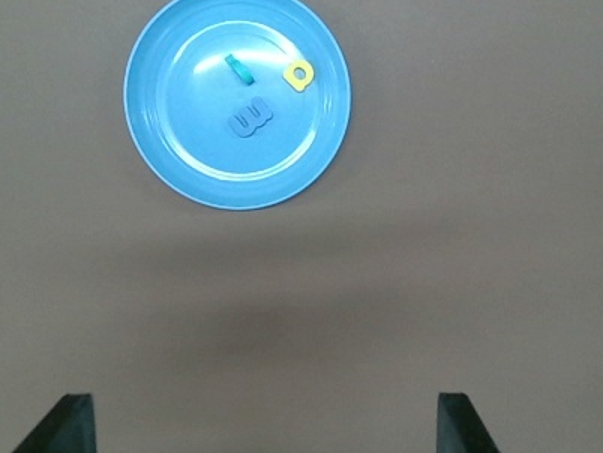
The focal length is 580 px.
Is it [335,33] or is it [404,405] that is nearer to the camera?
[335,33]

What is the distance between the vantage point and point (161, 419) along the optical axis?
0.58 m

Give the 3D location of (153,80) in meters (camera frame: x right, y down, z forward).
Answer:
(-0.130, -0.129, 0.505)

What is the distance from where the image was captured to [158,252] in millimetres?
550

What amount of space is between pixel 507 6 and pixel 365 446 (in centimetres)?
44.6

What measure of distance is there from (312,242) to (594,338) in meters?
0.30

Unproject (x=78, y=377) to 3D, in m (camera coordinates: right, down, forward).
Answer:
(-0.215, 0.145, 0.572)

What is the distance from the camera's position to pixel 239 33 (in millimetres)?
506

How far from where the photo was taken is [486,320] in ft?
1.89

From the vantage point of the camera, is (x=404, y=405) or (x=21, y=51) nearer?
(x=21, y=51)

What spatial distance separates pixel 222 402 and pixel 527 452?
1.032 ft

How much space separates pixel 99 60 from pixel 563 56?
42.4 centimetres

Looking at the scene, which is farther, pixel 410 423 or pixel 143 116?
pixel 410 423

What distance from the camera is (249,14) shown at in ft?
1.64

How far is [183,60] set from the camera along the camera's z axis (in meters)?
0.51

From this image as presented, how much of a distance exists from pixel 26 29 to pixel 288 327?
364 mm

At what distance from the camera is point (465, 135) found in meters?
0.54

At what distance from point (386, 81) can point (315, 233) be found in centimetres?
15.5

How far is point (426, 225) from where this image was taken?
0.55 meters

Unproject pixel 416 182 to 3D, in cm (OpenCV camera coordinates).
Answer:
(10.8, -4.2, 54.5)

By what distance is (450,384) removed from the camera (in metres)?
0.59
